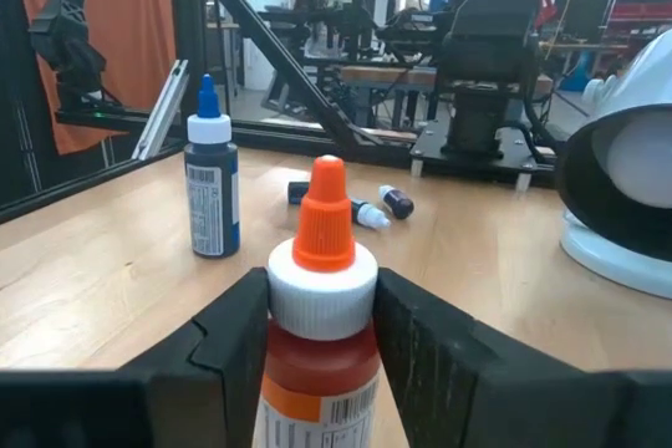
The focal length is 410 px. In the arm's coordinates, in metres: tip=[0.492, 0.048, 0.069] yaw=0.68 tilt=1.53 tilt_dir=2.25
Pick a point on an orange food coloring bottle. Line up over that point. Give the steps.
Orange food coloring bottle: at (319, 372)
Going straight down, the gripper lands at: (327, 293)
Gap right in the image ≈ -0.003 m
Gap up in the image ≈ -0.021 m
Image right, in the arm's axes = (cos(yaw), sin(yaw)) = (cos(0.68), sin(0.68)) = (0.778, 0.629)
Image up, in the arm's axes = (-sin(yaw), cos(yaw)) = (-0.629, 0.778)
Move = gap right × image right + gap up × image up = -0.003 × (0.778, 0.629) + (-0.021) × (-0.629, 0.778) = (0.011, -0.018) m
Goal = tip + move = (0.492, 0.048) + (0.011, -0.018) = (0.503, 0.030) m
Length of the move = √(0.011² + (-0.018)²) = 0.021 m
Lined up before moving (within 0.02 m)? 0.021 ≥ 0.02, so no
